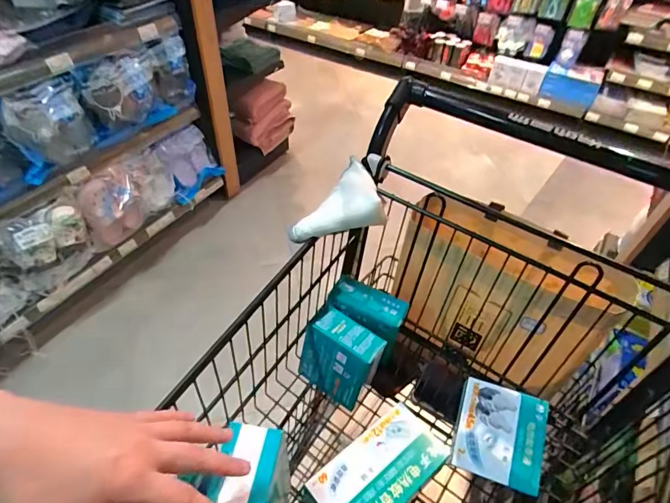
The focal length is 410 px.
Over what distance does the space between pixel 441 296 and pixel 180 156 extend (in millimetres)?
1536

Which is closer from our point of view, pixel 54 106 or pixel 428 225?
pixel 428 225

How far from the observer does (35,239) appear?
4.177 feet

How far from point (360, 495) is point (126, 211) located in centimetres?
142.9

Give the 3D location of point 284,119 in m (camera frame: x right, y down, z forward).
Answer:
(-0.274, -0.720, 2.211)

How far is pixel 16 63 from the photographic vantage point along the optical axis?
109.3 cm

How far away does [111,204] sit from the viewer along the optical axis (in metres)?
1.488

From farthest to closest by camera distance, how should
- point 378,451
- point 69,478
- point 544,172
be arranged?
point 544,172 > point 378,451 > point 69,478

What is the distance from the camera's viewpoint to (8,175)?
1.204 metres

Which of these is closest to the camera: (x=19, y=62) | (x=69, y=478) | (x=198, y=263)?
(x=69, y=478)

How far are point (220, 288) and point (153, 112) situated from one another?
29.89 inches

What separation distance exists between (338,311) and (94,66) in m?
1.161

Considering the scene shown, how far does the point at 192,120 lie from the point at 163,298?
766 mm

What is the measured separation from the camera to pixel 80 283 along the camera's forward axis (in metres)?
1.519

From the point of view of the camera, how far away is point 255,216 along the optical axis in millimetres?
2057

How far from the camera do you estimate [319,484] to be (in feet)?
1.511

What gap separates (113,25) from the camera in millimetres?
1312

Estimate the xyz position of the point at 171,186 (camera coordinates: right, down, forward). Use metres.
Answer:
(-0.710, -0.281, 1.766)

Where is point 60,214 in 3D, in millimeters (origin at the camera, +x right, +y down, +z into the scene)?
(-907, -123, 1342)

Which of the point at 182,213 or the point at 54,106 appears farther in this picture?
the point at 182,213

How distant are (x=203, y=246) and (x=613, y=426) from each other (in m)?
1.665

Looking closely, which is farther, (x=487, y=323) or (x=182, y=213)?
(x=182, y=213)

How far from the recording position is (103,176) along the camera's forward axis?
4.778ft
